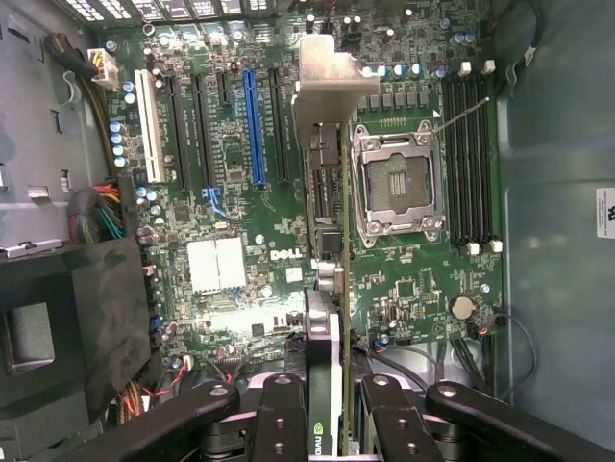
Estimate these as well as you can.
Q1. Depth reading at point (x=370, y=284) in millimetres? Tell me briefly.
A1. 330 mm, roughly.

Q2. Depth reading at point (x=266, y=122) in millimetres? Tell me briefly.
A2. 309 mm, roughly.

Q3. Depth reading at point (x=564, y=132) in millimetres? Tell me briefly.
A3. 251 mm, roughly.

Q4. Depth reading at point (x=580, y=427) in millimetres? Tell me briefly.
A4. 257 mm, roughly.

Q5. Depth reading at point (x=482, y=301) in millimetres? Tell me briefly.
A5. 339 mm, roughly.

Q6. Depth reading at point (x=276, y=247) in millimetres? Tell me briefly.
A6. 321 mm, roughly.

Q7. I'm checking: point (x=32, y=56) further than 600 mm from the camera?
A7. No.

Q8. Judging from the image, how far is point (x=482, y=301) from point (x=580, y=427) in millimetres? Tell me briefly.
A8. Roughly 113 mm.

